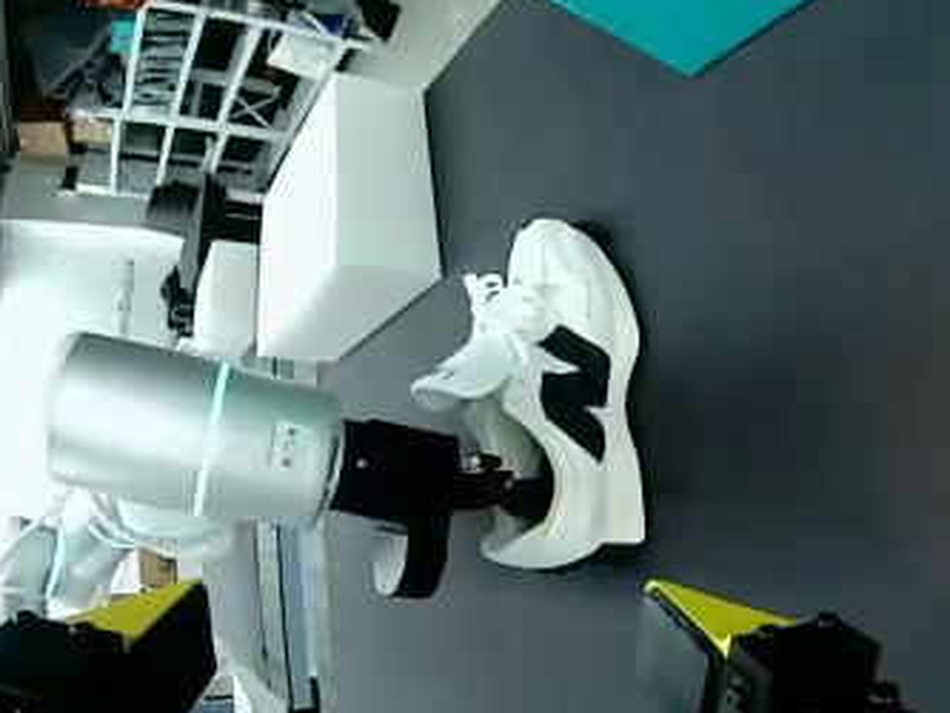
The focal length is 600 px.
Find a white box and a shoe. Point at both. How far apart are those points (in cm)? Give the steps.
White box: at (349, 255), depth: about 67.6 cm
Shoe: at (540, 377), depth: about 43.2 cm
Difference in the image plane: about 22.2 cm
Depth difference = 67.6 - 43.2 = 24.4 cm
Total distance = sqrt(difference in the image plane^2 + depth difference^2) = sqrt(22.2^2 + 24.4^2) = 33.0 cm
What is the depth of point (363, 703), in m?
0.882
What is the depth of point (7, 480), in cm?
381.2
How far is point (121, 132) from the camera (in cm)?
389.5
